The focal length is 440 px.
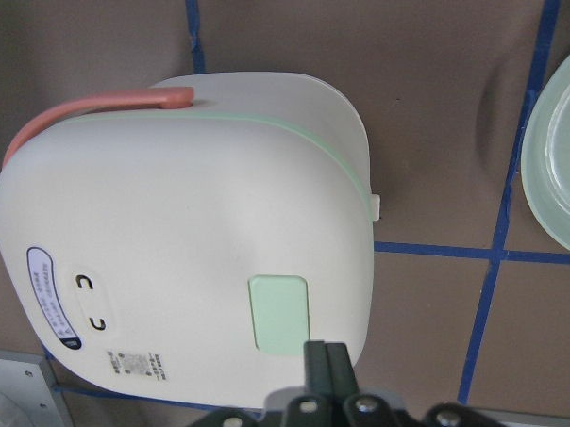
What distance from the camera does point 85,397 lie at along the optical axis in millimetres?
570

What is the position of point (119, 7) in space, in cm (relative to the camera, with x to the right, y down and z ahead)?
(-12.4, -15.4, 32.6)

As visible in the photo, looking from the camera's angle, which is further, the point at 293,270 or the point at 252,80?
the point at 252,80

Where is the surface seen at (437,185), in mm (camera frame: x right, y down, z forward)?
(122, -23, 345)

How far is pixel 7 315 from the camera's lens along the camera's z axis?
20.60 inches

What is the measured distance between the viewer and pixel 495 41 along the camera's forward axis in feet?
0.948

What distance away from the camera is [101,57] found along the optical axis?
0.348 metres

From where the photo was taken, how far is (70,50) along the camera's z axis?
0.350 m

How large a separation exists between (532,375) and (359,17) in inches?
14.45

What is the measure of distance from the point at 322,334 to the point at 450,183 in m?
0.199

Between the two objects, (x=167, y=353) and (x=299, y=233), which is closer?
(x=299, y=233)

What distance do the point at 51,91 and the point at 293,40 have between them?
8.36 inches

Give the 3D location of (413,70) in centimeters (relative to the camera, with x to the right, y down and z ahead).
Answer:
(9.2, -10.2, 30.8)

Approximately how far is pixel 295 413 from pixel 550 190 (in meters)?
0.289

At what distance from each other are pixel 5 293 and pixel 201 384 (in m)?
0.394

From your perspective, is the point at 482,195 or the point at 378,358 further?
the point at 378,358

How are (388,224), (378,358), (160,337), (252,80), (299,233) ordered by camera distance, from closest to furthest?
(299,233) < (160,337) < (252,80) < (388,224) < (378,358)

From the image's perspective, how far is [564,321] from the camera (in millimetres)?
381

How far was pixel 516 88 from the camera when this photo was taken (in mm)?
300

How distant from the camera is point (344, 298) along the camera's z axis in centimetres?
19.3

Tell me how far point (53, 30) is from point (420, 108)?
11.47 inches

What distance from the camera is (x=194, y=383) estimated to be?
227mm

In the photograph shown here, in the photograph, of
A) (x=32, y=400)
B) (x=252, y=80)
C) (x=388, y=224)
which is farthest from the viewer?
(x=32, y=400)
